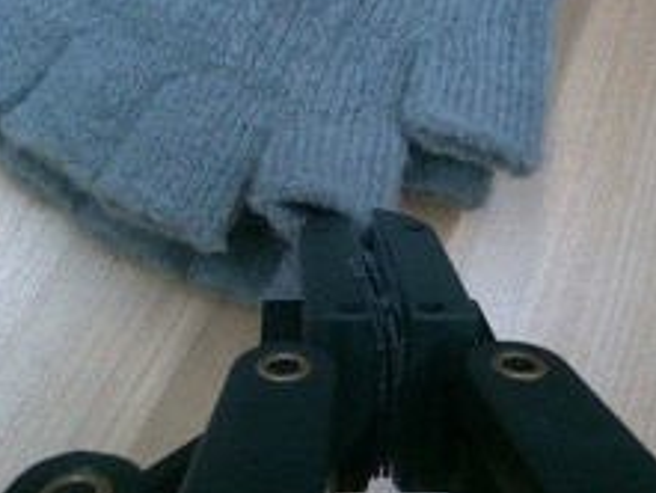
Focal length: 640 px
The spot at 520,212 and the spot at 51,46 differ in depth, and the closer of them is the spot at 51,46.
The spot at 78,34 has a depth from the camera of 0.120 m.
The estimated distance from the spot at 253,239 to the spot at 78,34 is 0.051 m.
Of the spot at 339,310 and the spot at 253,239, the camera is closer to the spot at 339,310.
The depth of the spot at 84,331 is 0.125 m.
Seen from the camera, the spot at 241,93 lies at a depth of 0.118 m.
The straight-line distance between the spot at 520,212 and the spot at 51,46 is 0.104 m.
